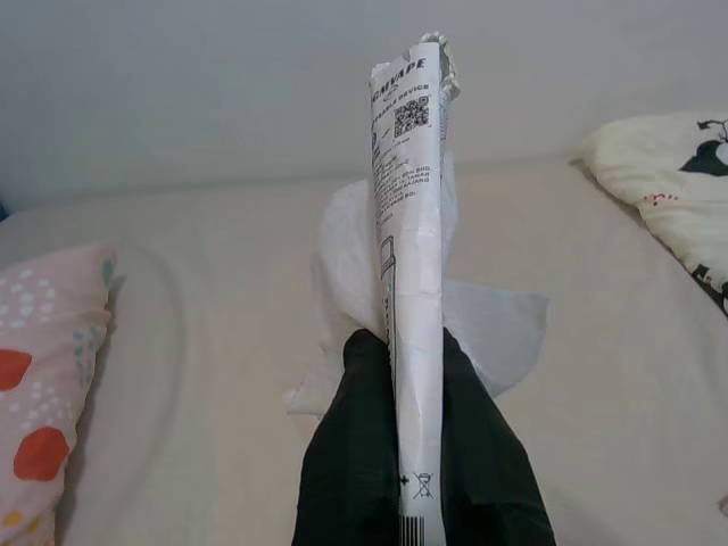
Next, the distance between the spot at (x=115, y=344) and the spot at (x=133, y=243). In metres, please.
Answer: Approximately 0.240 metres
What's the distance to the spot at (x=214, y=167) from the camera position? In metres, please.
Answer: Approximately 0.939 metres
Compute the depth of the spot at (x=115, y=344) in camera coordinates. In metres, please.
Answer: Approximately 0.641 metres
